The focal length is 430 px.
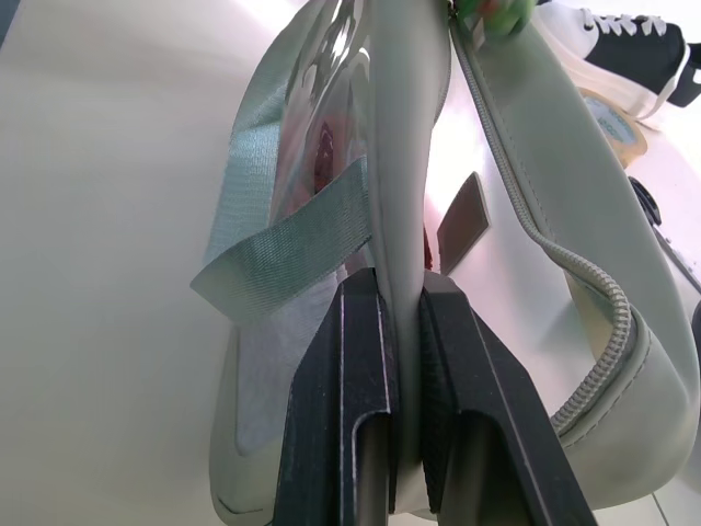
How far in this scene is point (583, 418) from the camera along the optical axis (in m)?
0.07

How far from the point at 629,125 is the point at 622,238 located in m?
0.50

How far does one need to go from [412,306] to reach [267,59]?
0.17 m

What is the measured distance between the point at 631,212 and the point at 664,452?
5.6 cm

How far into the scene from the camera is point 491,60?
0.13 meters

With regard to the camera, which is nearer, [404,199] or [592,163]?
[404,199]

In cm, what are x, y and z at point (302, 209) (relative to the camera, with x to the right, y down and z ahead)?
(-1.0, -1.3, 10.6)

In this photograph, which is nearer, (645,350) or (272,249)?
(645,350)

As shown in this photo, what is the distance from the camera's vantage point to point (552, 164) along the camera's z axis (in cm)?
11.2

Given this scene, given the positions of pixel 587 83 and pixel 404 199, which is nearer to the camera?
pixel 404 199

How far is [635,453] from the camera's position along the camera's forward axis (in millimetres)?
77

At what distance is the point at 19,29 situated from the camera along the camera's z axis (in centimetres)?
27.1

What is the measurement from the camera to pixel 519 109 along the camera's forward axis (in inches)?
4.74

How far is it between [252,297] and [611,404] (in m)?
0.09

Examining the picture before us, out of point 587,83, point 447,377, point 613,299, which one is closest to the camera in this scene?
point 447,377

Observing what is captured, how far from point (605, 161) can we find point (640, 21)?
62.6 centimetres

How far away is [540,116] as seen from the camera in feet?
0.39

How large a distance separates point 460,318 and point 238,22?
14.92 inches

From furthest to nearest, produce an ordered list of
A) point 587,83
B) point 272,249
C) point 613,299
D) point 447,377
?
point 587,83 → point 272,249 → point 613,299 → point 447,377

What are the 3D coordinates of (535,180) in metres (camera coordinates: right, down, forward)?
(0.049, -0.021, 0.111)

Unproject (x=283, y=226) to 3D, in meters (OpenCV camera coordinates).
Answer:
(-0.015, -0.009, 0.108)

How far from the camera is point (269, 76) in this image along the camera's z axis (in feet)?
0.64

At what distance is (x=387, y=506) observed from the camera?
0.204 feet
